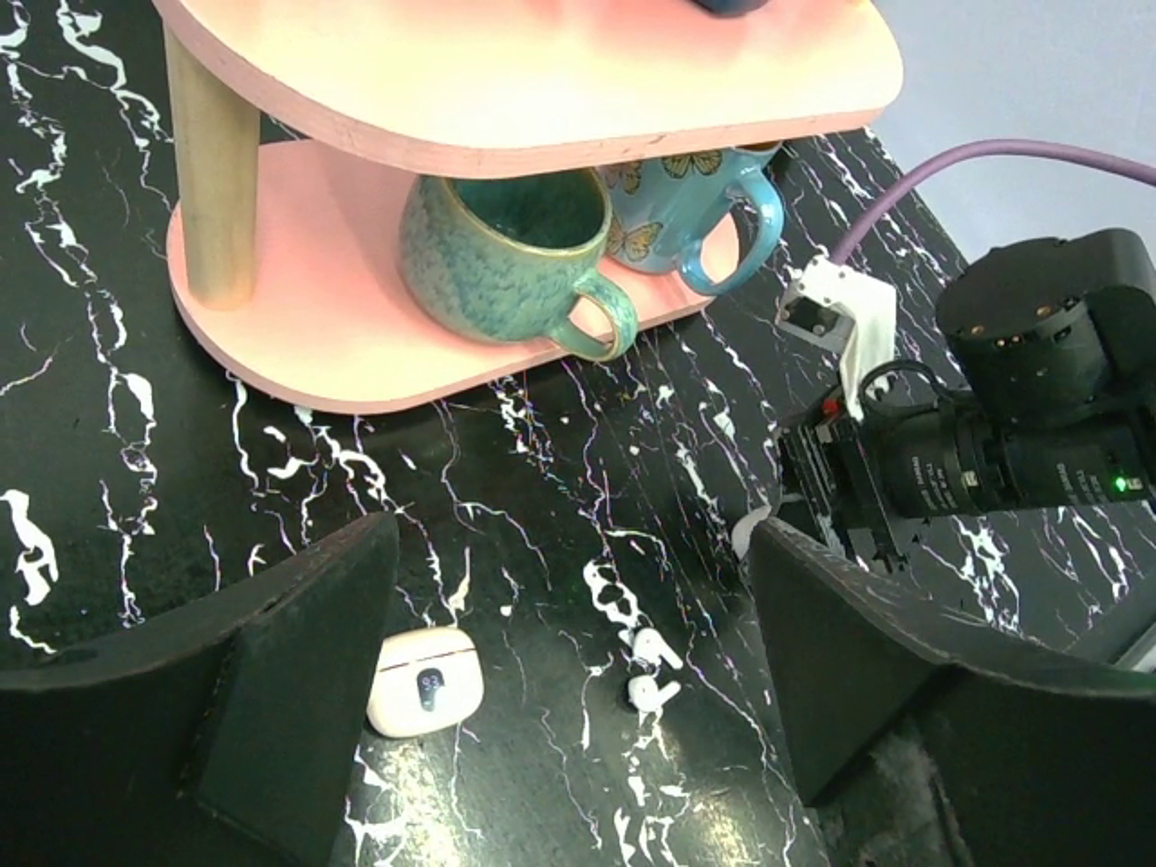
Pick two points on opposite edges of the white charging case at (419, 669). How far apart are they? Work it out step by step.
Actual size ≈ 4.4 cm
Edges: (412, 631), (432, 730)
Size in the image = √((432 − 412)² + (730 − 631)²) = 101 px
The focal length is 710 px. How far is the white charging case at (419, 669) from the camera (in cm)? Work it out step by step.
Depth = focal length × actual size / size in the image = 710 × 4.4 / 101 = 30.9 cm
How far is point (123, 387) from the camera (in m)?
0.340
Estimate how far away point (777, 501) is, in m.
0.369
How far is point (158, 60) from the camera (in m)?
0.436
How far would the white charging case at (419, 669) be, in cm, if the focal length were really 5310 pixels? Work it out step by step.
Depth = focal length × actual size / size in the image = 5310 × 4.4 / 101 = 231.3 cm
